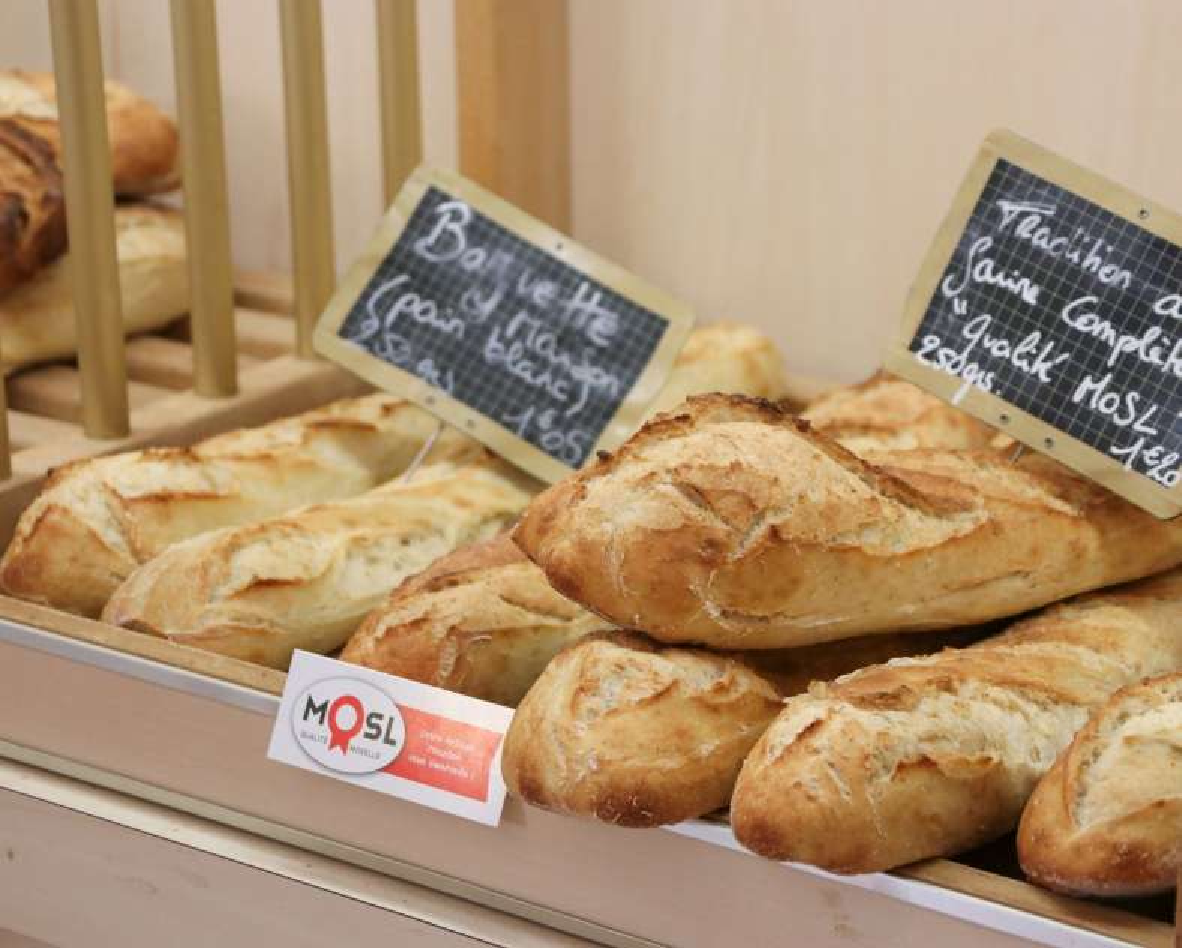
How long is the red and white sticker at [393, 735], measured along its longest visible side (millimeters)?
80 mm
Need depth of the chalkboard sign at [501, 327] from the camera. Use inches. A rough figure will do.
47 in
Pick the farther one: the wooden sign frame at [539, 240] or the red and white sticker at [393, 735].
the wooden sign frame
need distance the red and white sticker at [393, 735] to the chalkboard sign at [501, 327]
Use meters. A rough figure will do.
0.28 m
